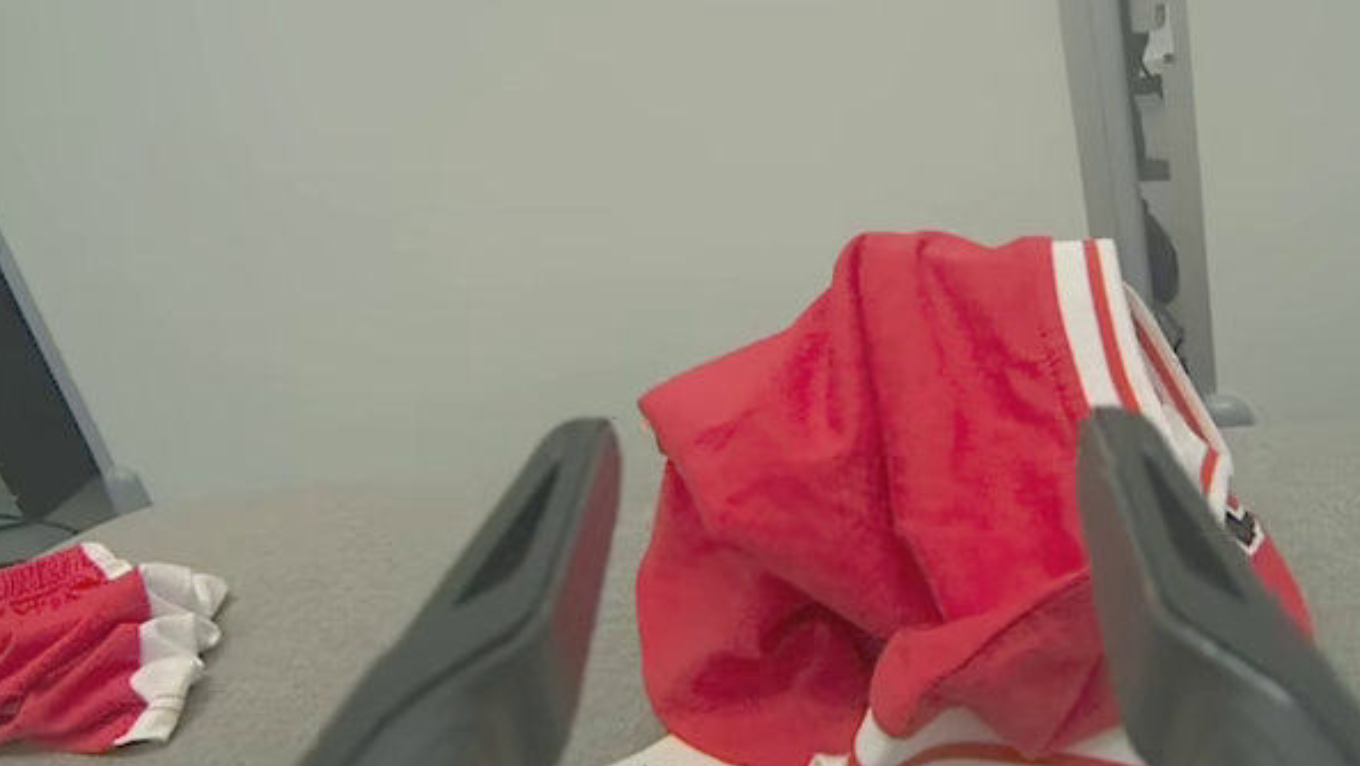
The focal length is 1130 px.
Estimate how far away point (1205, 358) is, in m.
0.724
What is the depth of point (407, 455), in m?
0.953
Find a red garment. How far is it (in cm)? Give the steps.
Pixel: (868, 556)
Opposite edges: (807, 310), (1031, 759)
Size in pixels = sqrt((1031 - 807)**2 + (759 - 310)**2) = 502 px
Physical size ~ 11.7 cm
Distance from the camera = focal length * physical size / size in pixels = 1130 * 11.7 / 502 = 26.3 cm
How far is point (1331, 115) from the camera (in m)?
0.647
